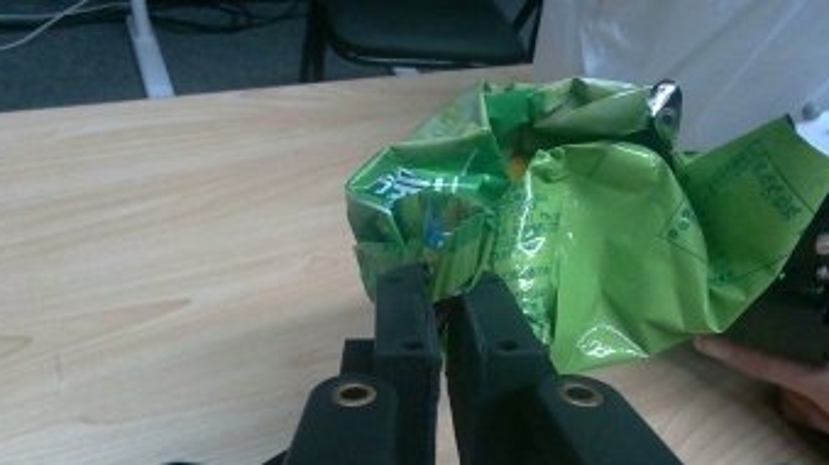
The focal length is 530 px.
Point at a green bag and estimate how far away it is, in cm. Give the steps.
Location: (539, 189)
Edge pixels: (369, 162), (777, 274)
Size in the image = sqrt((777 - 369)**2 + (274 - 162)**2) = 423 px
True size ~ 9.3 cm
Depth = focal length * true size / size in the image = 530 * 9.3 / 423 = 11.7 cm
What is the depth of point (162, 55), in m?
1.559
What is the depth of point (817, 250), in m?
0.191
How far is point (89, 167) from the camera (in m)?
0.327
